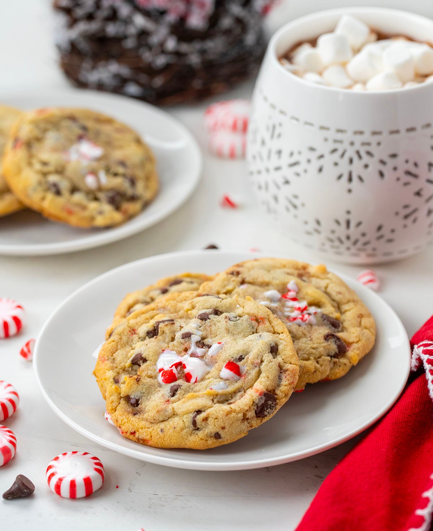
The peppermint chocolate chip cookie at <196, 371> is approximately 8 centimeters in width.
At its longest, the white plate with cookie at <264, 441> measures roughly 16 centimeters.
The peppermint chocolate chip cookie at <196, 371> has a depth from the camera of 38 centimeters.
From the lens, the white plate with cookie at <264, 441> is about 38 centimeters away.
